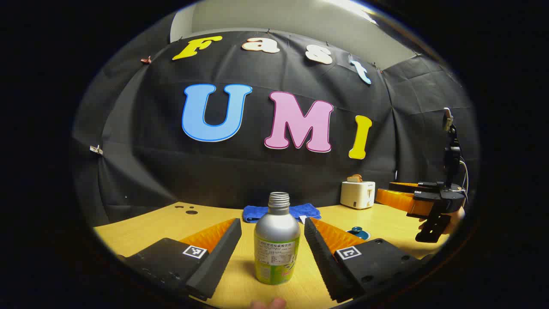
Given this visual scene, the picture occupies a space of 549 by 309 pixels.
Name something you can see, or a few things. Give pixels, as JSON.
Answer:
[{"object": "silver water bottle", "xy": [276, 244]}, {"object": "wooden table", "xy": [141, 231]}, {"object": "teacup", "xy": [359, 232]}]

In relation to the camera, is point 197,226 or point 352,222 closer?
point 197,226

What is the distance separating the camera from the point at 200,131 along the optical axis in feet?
1.67

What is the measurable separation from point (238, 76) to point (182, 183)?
2.034 ft

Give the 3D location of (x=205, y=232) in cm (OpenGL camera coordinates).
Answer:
(-6.9, -8.2, -10.0)

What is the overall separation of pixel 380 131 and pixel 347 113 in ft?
1.08

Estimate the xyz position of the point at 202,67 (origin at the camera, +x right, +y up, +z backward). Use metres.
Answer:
(-0.390, 0.531, -0.488)

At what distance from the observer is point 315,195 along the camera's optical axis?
0.66 metres

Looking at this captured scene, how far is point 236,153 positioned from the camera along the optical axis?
22.00 inches

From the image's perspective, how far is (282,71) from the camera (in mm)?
578

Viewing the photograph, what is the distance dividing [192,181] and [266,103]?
0.51 meters

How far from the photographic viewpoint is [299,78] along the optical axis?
1.973 feet

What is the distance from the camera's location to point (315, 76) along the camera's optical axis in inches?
24.54

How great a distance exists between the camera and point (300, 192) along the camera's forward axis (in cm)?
63.9

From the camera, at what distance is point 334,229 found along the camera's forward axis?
0.369 ft

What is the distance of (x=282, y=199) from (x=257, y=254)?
3.54 inches

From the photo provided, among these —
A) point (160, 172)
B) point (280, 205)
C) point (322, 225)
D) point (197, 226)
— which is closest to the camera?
point (322, 225)

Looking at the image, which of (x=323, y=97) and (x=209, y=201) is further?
(x=323, y=97)
